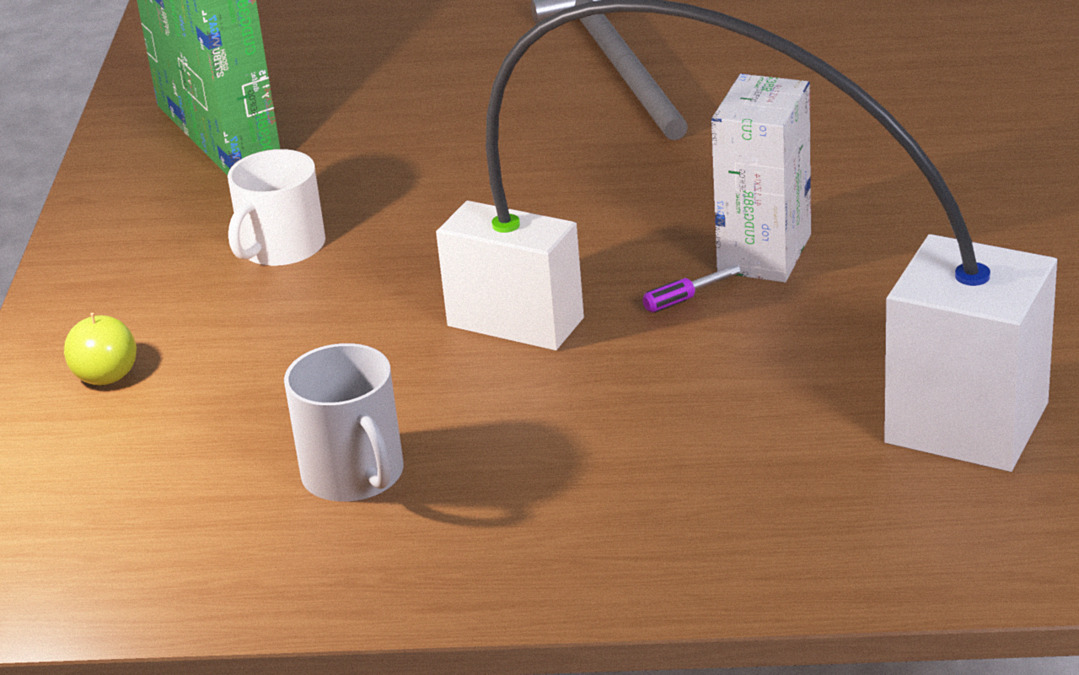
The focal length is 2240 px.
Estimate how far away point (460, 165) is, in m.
2.26
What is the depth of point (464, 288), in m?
1.99
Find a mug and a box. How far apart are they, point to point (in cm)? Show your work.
Mug: pixel (275, 207), depth ≈ 209.7 cm
Box: pixel (762, 175), depth ≈ 198.4 cm
Offset in the image plane ≈ 44.6 cm
Depth offset = 209.7 − 198.4 = 11.3 cm
Distance = √(offset in the image plane² + depth offset²) = √(44.6² + 11.3²) = 46.0 cm
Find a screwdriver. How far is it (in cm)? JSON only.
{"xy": [682, 289], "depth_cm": 201.5}
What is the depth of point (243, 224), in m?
2.12
